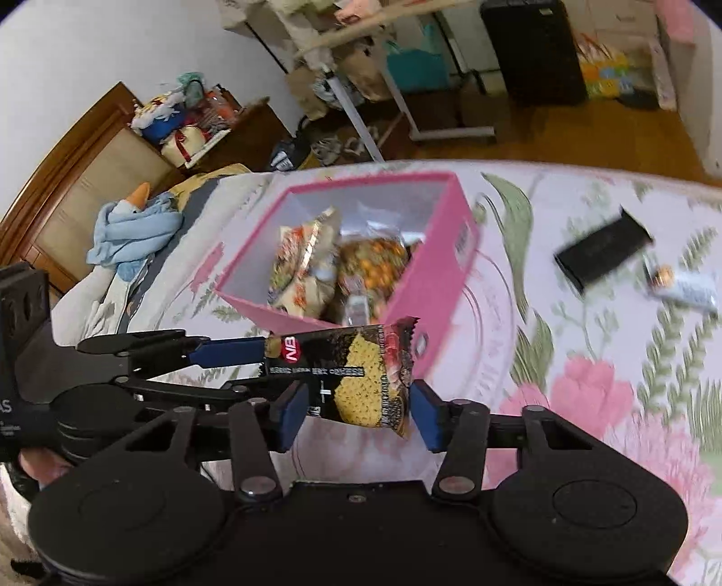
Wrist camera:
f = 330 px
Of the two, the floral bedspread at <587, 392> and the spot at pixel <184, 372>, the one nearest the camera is the floral bedspread at <587, 392>.
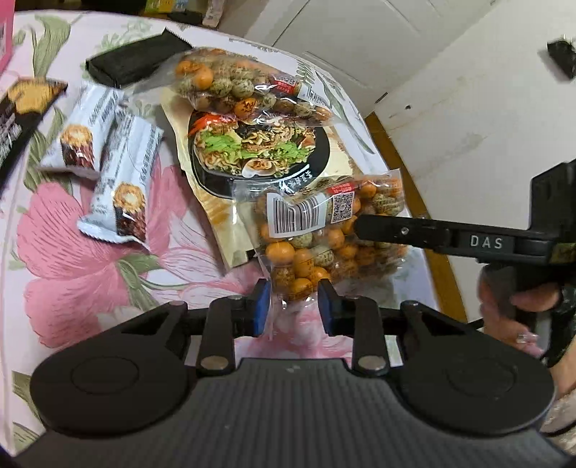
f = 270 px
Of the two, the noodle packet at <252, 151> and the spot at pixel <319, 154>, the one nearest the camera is the noodle packet at <252, 151>.
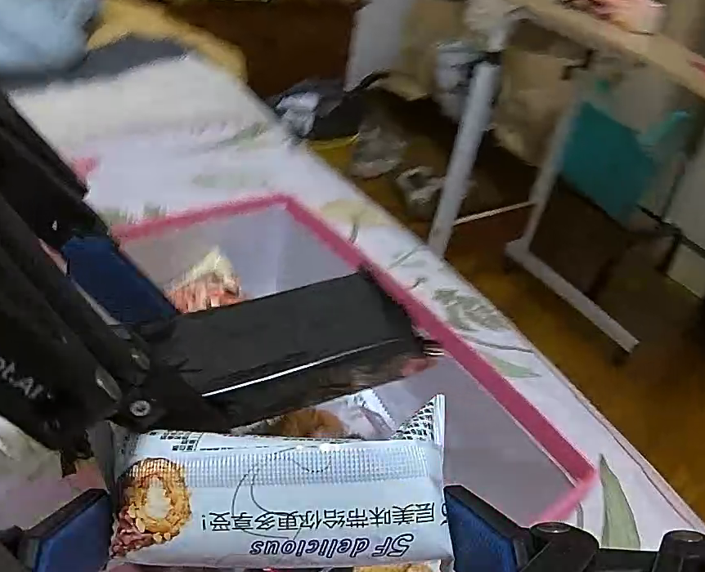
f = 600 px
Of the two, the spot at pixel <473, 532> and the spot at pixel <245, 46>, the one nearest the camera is the spot at pixel <473, 532>.
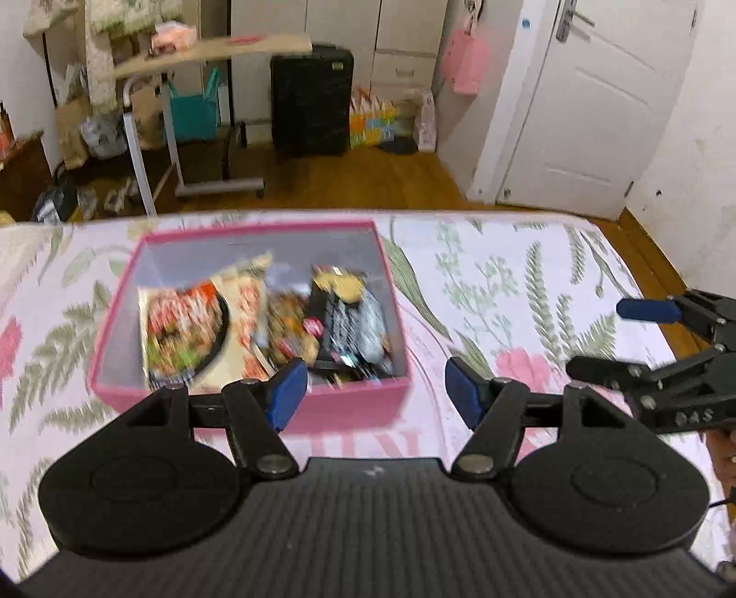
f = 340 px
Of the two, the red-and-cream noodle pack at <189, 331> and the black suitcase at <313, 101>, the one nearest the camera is the red-and-cream noodle pack.
